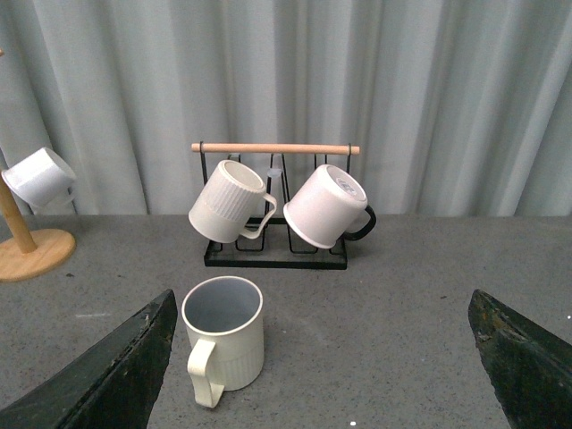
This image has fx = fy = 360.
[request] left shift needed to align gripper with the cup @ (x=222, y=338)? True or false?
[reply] true
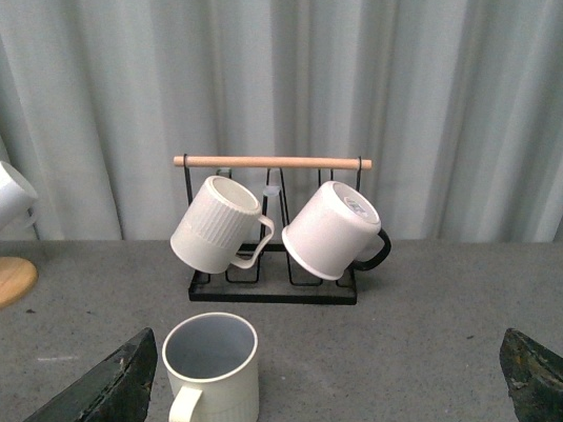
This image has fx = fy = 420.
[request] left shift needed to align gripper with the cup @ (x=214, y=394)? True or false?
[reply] true
